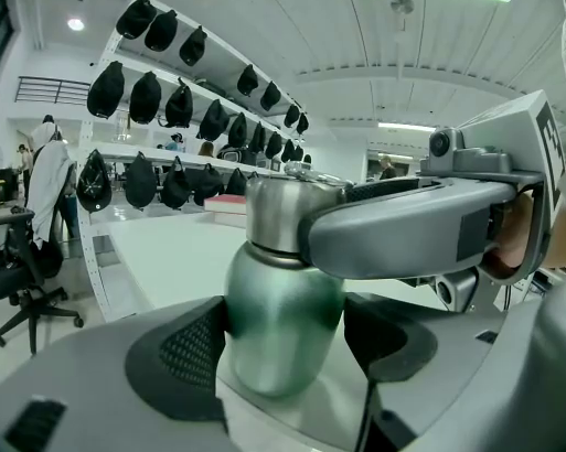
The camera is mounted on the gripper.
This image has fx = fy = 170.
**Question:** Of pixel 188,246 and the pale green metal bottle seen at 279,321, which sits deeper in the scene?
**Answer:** Pixel 188,246 lies farther out.

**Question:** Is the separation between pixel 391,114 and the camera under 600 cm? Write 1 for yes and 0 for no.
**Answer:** 1

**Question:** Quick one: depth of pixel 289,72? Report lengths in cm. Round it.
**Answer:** 206 cm, roughly.

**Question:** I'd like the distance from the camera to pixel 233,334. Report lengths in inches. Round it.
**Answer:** Approximately 3 in.

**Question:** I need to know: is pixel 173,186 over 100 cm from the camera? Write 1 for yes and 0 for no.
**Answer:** 0

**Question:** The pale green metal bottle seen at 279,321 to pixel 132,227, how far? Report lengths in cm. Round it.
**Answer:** ~47 cm

